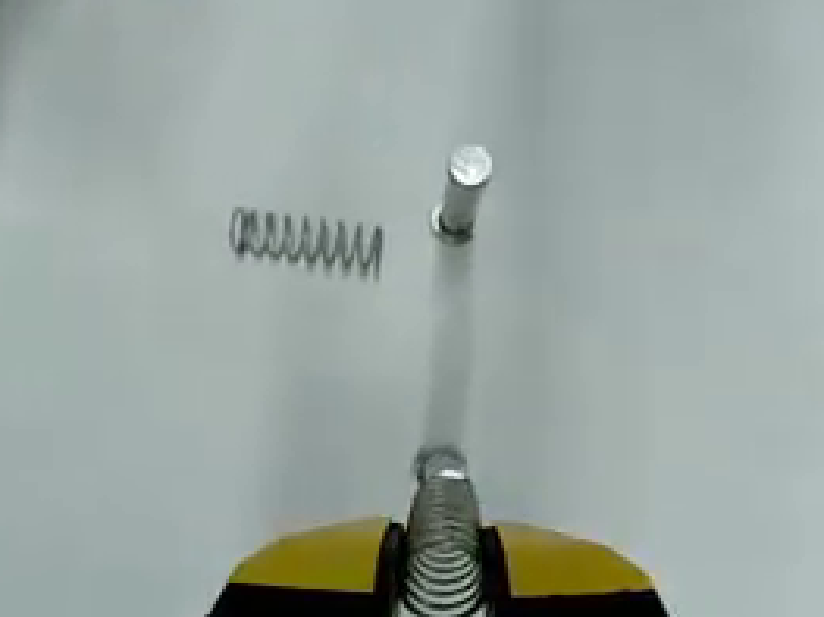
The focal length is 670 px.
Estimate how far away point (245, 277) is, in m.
0.226
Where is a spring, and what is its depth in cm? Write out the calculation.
Location: (261, 233)
Edges: (231, 230), (380, 251)
Span in pixels = √((380 - 231)² + (251 - 230)²) = 150 px
Actual span ≈ 5.4 cm
Distance = focal length × actual span / span in pixels = 670 × 5.4 / 150 = 24.1 cm
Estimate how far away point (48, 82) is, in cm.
24.2
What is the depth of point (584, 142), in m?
0.243
